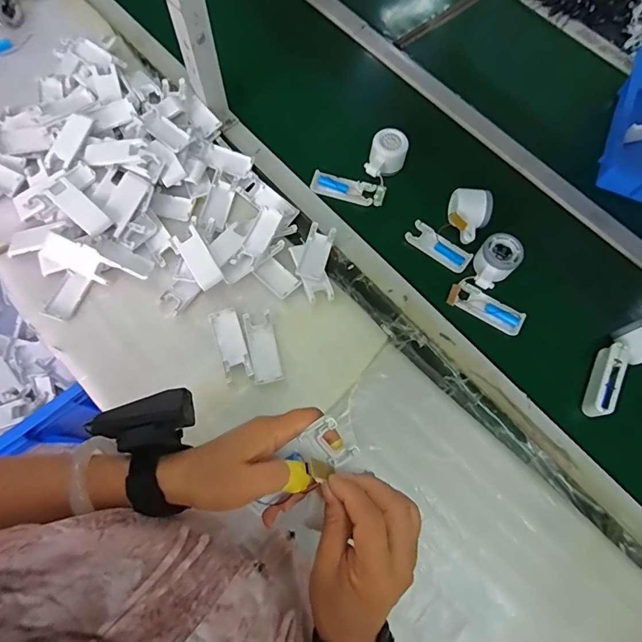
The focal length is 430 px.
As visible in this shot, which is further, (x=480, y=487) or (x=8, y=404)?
(x=8, y=404)

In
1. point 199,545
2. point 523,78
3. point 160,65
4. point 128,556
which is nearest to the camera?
point 128,556

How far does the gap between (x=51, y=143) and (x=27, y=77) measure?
0.19m

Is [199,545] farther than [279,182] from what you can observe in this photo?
No

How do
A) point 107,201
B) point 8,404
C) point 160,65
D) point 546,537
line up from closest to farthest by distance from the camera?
point 546,537
point 107,201
point 8,404
point 160,65

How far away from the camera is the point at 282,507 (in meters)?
0.35

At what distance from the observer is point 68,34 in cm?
81.0

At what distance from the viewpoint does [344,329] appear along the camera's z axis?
617 millimetres

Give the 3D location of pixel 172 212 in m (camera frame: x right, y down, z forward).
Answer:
(-0.235, -0.172, 0.686)

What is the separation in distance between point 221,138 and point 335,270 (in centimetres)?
30.4

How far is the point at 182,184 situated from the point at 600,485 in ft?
2.40

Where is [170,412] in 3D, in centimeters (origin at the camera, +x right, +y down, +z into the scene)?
(-11.4, 6.9, 32.9)

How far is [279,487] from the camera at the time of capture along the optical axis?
0.30m

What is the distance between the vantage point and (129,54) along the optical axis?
0.78m

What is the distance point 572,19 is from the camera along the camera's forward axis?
2.910ft

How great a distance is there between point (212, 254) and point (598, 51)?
0.88 meters

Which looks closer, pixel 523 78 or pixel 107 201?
pixel 107 201

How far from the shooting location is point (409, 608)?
0.52 metres

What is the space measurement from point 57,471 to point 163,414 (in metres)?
0.09

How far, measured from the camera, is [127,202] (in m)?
0.65

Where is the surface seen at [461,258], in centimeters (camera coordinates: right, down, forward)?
(22.1, -9.8, 68.2)

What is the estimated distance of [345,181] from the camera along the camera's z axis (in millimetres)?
724

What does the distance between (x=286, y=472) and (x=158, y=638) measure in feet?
0.38
